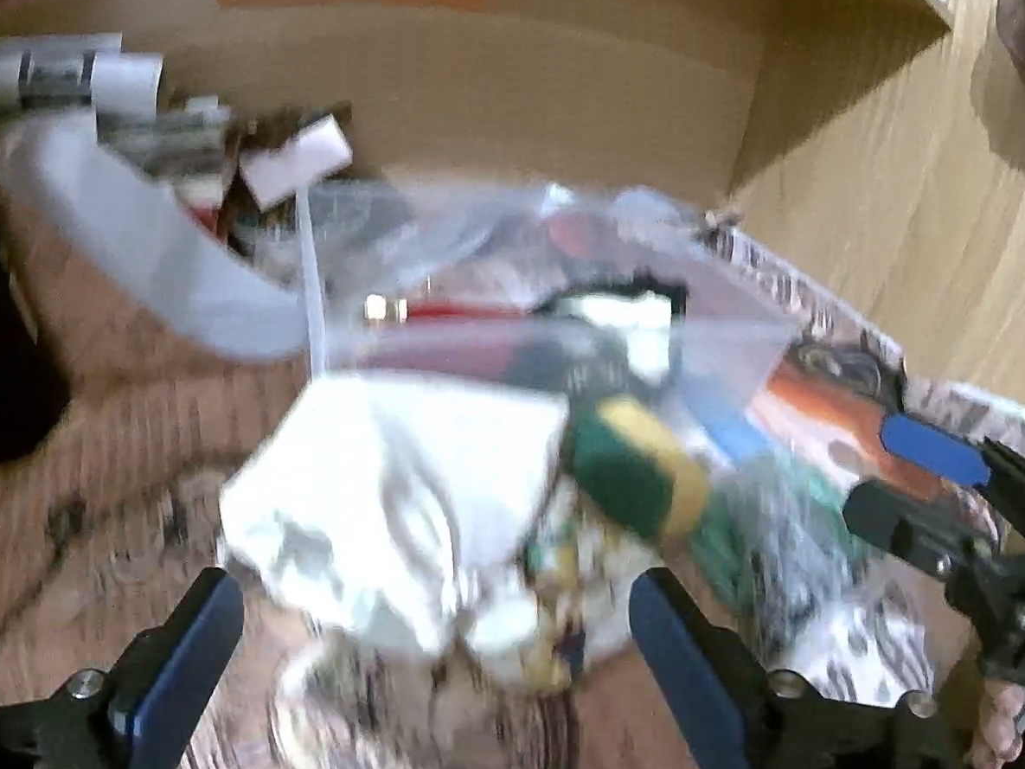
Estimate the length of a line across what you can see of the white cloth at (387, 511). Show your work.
Actual size ≈ 10.0 cm
Edges: (224, 488), (531, 532)
Size in pixels = √((531 − 224)² + (532 − 488)²) = 310 px
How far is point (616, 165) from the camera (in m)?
0.453
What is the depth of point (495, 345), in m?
0.193
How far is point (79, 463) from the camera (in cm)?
21.6
